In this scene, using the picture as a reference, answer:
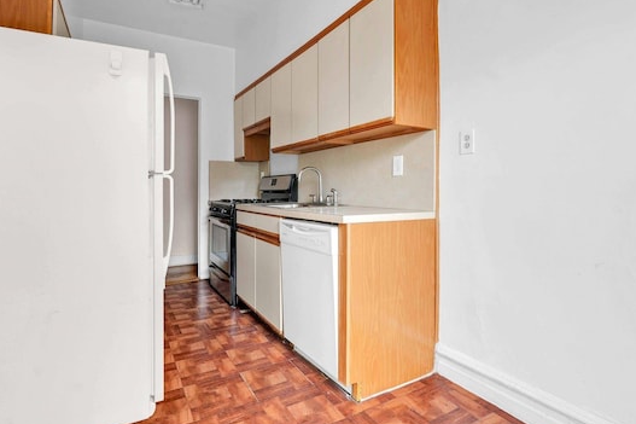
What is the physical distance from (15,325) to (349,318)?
4.38 feet

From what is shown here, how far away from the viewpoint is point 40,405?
1.35 m

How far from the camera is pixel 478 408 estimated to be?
5.53 feet

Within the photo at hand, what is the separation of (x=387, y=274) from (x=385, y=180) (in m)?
0.70

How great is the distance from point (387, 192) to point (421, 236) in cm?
42

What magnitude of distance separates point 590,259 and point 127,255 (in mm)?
1825

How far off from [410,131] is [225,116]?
9.04 ft

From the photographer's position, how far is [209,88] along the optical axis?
4.02 m

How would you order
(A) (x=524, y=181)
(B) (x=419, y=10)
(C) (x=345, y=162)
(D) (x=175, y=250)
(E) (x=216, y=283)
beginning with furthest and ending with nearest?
(D) (x=175, y=250) → (E) (x=216, y=283) → (C) (x=345, y=162) → (B) (x=419, y=10) → (A) (x=524, y=181)

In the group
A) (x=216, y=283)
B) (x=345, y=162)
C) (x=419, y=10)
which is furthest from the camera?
(x=216, y=283)

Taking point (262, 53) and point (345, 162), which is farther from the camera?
point (262, 53)

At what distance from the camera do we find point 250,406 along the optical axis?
1.67 meters

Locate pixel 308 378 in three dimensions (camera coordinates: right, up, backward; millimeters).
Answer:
(-54, -876, -1909)

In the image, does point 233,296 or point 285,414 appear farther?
point 233,296

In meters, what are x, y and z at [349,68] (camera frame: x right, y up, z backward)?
(0.19, 0.86, -2.07)

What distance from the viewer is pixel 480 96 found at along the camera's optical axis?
67.2 inches

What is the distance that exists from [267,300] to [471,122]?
66.0 inches

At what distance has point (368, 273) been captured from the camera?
172 cm

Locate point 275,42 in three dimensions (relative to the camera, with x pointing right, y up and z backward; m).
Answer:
(-0.40, 1.61, -3.26)

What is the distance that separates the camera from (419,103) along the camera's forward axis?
6.14 feet

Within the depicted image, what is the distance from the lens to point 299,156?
328cm

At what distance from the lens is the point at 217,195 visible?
403cm

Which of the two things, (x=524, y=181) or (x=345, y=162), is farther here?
(x=345, y=162)
